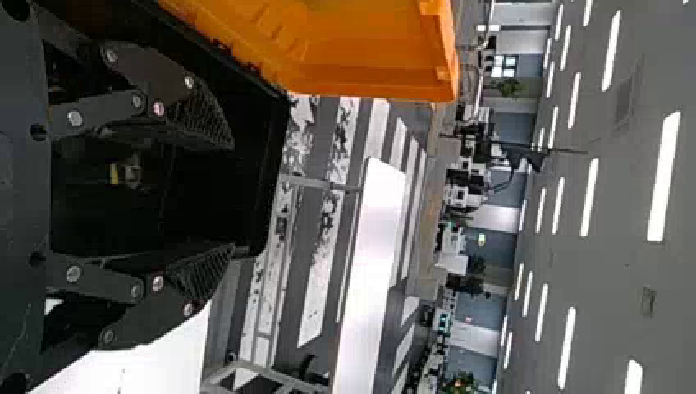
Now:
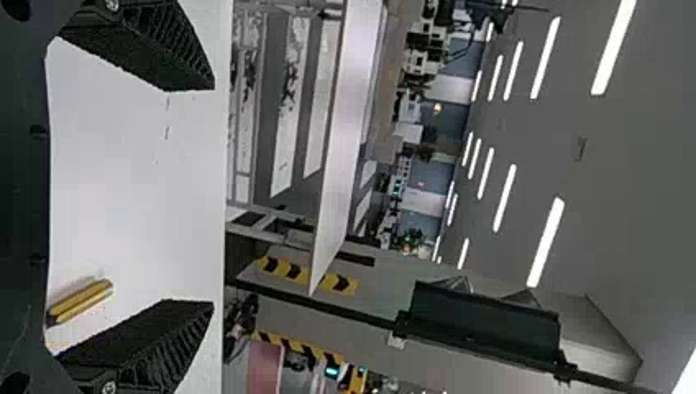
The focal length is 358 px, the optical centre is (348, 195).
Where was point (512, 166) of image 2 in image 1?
[571, 310]
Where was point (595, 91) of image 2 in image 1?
[651, 238]
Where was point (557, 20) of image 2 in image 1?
[595, 162]
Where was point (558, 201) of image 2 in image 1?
[635, 364]
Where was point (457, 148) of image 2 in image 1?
[508, 279]
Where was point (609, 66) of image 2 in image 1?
[662, 213]
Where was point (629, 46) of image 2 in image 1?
[680, 195]
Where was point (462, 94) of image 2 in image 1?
[508, 222]
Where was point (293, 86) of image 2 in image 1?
[327, 234]
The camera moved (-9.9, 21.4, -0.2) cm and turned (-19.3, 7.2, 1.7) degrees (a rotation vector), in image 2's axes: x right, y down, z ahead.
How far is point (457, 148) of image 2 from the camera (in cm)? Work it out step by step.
Match in image 1: (508, 279)
Lens distortion: small
Corrected for the turn = (508, 279) rotated by (19.3, -7.2, -1.7) degrees = (454, 152)
Disparity in y = 152 − 148 = 4 px, too small to triangulate
Estimated depth ≈ 1375.9 cm
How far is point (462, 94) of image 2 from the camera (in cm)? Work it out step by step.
Match in image 1: (508, 222)
Lens distortion: small
Corrected for the turn = (508, 222) rotated by (19.3, -7.2, -1.7) degrees = (460, 97)
Disparity in y = 97 − 94 = 3 px, too small to triangulate
Estimated depth ≈ 1340.0 cm
